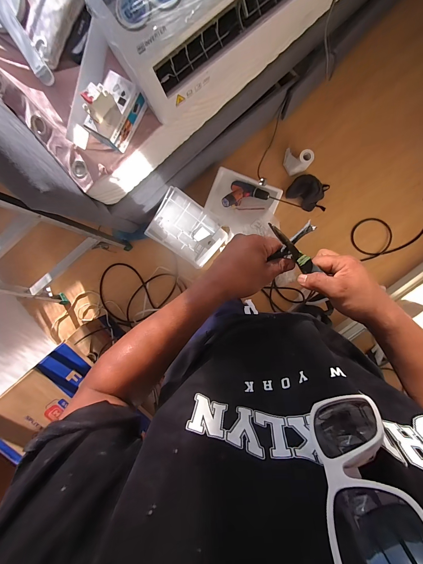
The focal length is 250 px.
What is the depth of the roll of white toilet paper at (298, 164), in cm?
130.1
